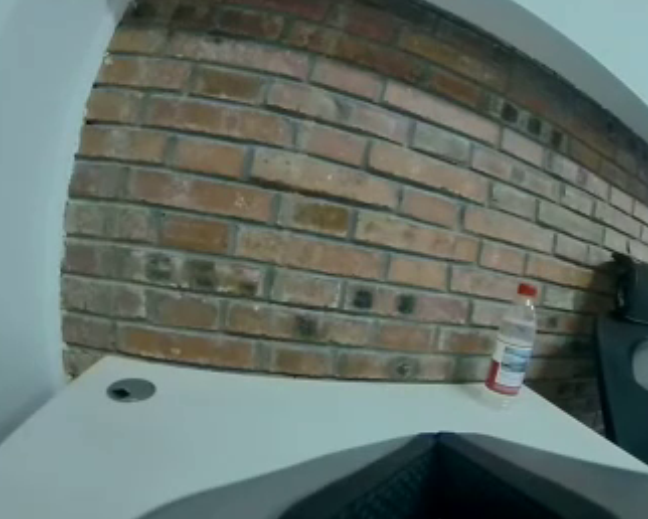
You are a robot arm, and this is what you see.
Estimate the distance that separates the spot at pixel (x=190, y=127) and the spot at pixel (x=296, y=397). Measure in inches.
~17.2 in
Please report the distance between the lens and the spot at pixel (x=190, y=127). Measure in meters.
~0.470 m
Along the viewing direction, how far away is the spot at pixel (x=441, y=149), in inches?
~19.6 in
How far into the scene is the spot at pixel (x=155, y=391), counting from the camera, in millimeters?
~405 mm
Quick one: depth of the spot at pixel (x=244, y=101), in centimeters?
~47.3 cm
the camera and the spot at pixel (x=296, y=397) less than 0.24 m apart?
no
